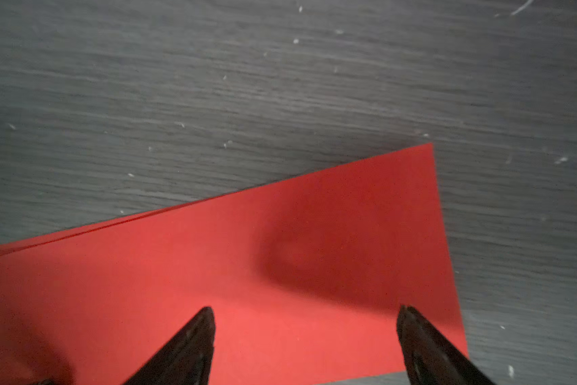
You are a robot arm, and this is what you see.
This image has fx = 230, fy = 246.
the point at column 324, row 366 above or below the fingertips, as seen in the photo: below
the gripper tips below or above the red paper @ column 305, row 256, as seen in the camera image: below
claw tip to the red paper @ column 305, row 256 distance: 3cm
